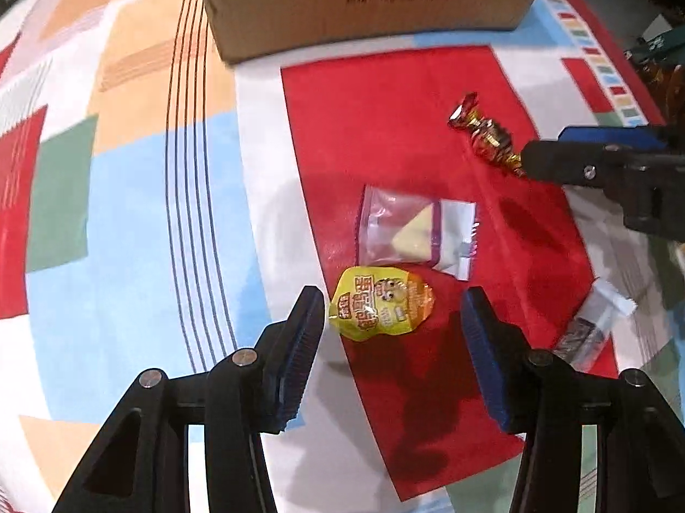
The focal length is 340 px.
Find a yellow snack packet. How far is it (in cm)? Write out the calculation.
Position in the image: (381, 308)
Edges: (380, 334), (382, 267)
Size in pixels = sqrt((382 - 380)**2 + (334 - 267)**2) = 67 px
Real size ~ 3.1 cm
Distance from the camera = focal length * real size / size in pixels = 340 * 3.1 / 67 = 15.7 cm
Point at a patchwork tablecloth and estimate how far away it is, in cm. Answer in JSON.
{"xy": [122, 220], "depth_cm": 15.0}
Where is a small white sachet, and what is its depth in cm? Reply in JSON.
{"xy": [462, 241], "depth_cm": 17.6}
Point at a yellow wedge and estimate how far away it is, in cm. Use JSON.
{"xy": [403, 230], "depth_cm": 16.7}
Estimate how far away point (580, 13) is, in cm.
28.7
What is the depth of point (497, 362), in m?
0.078
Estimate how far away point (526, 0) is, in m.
0.208
